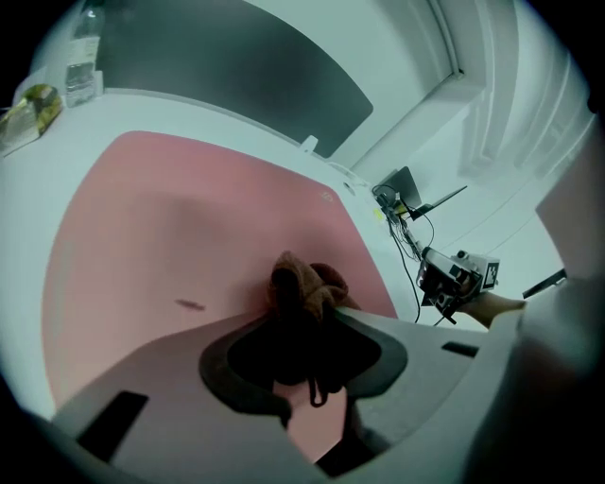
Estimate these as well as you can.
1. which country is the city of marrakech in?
marrakech is in morocco.
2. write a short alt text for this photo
a fisheye view from a gripper holding something brown and soft-looking over a table.
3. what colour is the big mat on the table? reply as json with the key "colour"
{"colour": "pink"}
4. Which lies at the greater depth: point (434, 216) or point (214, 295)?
Point (434, 216).
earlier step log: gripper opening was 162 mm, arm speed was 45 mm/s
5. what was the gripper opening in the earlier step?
the gripper opening was 162 mm.
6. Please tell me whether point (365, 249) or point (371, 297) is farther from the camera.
Point (365, 249).
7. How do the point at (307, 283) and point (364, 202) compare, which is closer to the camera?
The point at (307, 283).
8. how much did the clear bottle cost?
can't tell from a photo
